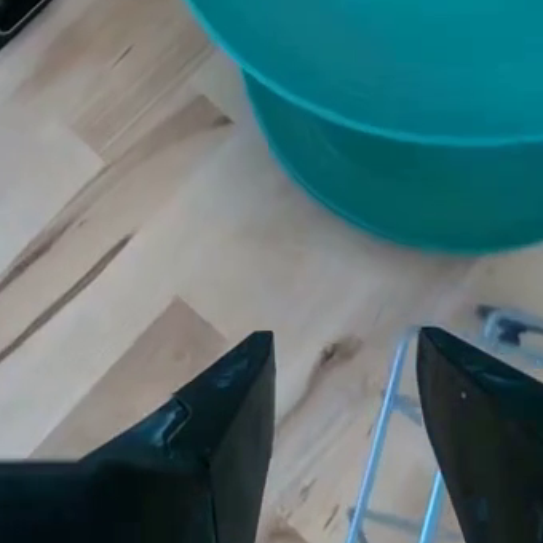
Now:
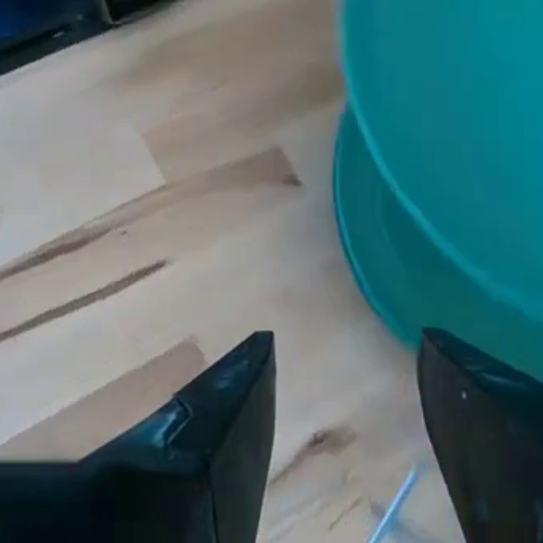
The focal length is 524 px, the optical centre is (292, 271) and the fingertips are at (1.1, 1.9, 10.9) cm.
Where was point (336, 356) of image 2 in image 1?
[319, 272]
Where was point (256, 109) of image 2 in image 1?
[164, 65]
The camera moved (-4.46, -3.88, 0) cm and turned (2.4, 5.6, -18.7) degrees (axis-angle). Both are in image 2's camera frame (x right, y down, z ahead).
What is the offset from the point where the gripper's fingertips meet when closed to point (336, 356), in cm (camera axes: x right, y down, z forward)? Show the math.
In image 1: (319, 272)
Lens distortion: small
Corrected for the turn = (319, 272) rotated by (-2.4, -5.6, 18.7) degrees = (263, 294)
Shift in x = 263 - 336 = -73 px
Pixels from centre = 263 - 292 = -29 px
Depth = (focal length · move right - pixels from centre · move ahead) / shift = (524 · (-4.46) - (-29) · 0) / (-73) = (-2337.04 - 0) / (-73) = -2337.04 / (-73) = 32.0 cm
Right of the camera = (x - centre x) · depth / focal length = (336 - 292) · 32.0 / 524 = 2.7 cm
Down from the camera = (y - centre y) · depth / focal length = (356 - 271) · 32.0 / 524 = 5.2 cm
From the fingertips = (right, down, depth) - fingertips = (2.7, 5.2, 32.0) - (1.1, 1.9, 10.9) = (1.6, 3.3, 21.1) cm
Is that point where the fingertips would close? no
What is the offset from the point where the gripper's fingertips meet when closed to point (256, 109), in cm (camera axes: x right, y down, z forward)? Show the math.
In image 1: (164, 65)
Lens distortion: small
Corrected for the turn = (164, 65) rotated by (-2.4, -5.6, 18.7) degrees = (183, 47)
Shift in x = 183 - 256 = -73 px
Pixels from centre = 183 - 292 = -109 px
Depth = (focal length · move right - pixels from centre · move ahead) / shift = (524 · (-4.46) - (-109) · 0) / (-73) = (-2337.04 - 0) / (-73) = -2337.04 / (-73) = 32.0 cm
Right of the camera = (x - centre x) · depth / focal length = (256 - 292) · 32.0 / 524 = -2.2 cm
Down from the camera = (y - centre y) · depth / focal length = (109 - 271) · 32.0 / 524 = -9.9 cm
From the fingertips = (right, down, depth) - fingertips = (-2.2, -9.9, 32.0) - (1.1, 1.9, 10.9) = (-3.3, -11.8, 21.1) cm
Is that point where the fingertips would close? no
